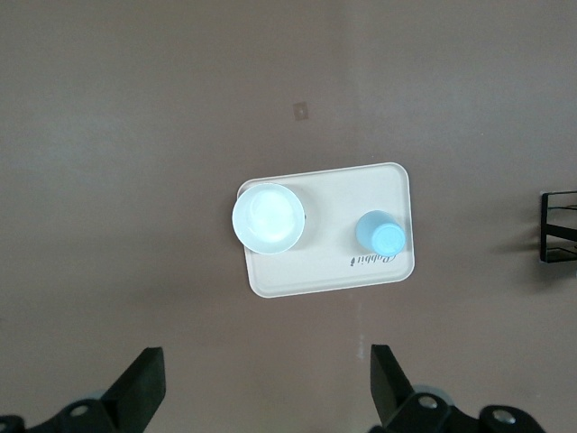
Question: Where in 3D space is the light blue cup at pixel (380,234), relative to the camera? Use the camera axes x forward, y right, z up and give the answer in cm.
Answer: 55.4, 14.1, -2.2

